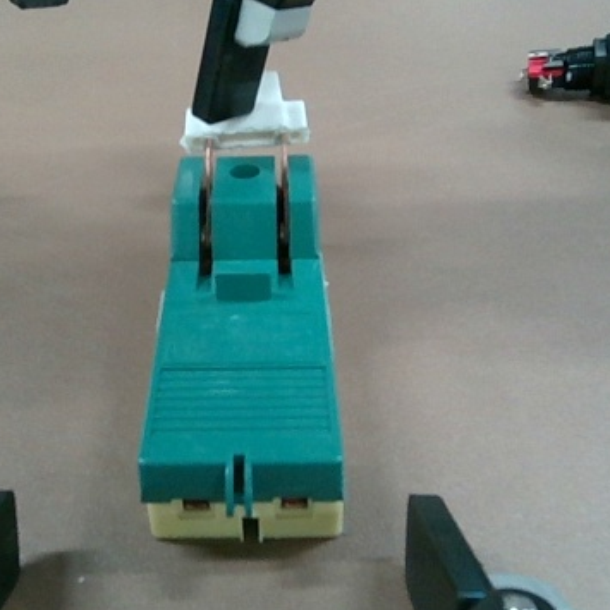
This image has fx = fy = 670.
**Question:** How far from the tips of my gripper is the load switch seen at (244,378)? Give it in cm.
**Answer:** The load switch seen at (244,378) is 4.4 cm away.

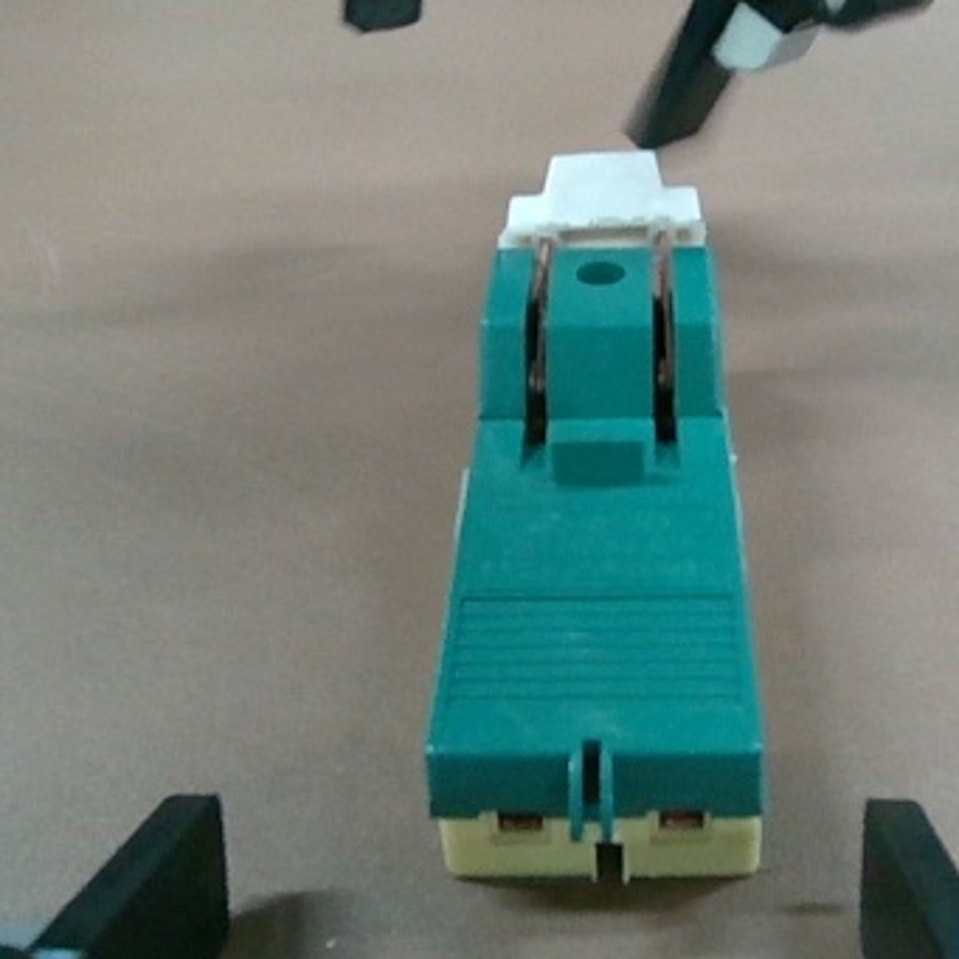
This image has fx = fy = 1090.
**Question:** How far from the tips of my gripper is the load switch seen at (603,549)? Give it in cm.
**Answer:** The load switch seen at (603,549) is 4.9 cm away.

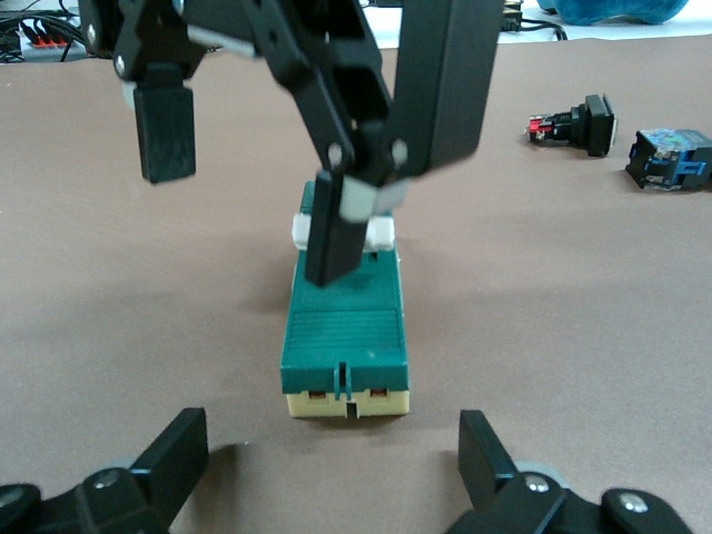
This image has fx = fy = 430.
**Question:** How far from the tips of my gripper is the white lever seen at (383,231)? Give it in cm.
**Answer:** The white lever seen at (383,231) is 8.1 cm away.

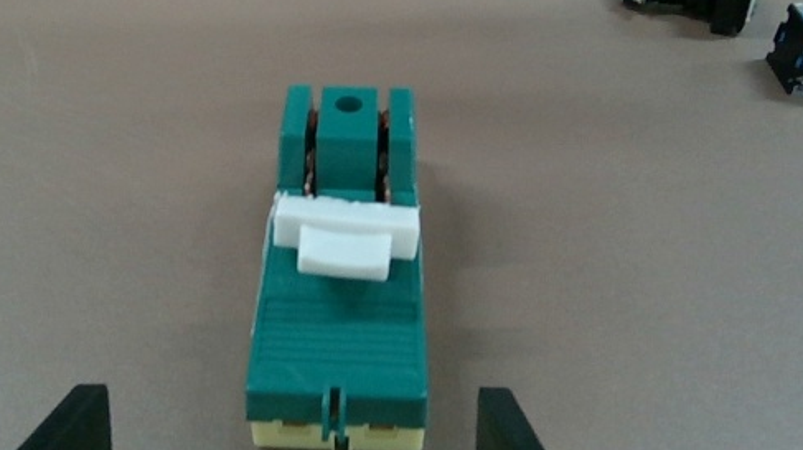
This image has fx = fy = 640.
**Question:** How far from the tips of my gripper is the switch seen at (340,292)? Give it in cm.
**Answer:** The switch seen at (340,292) is 3.6 cm away.

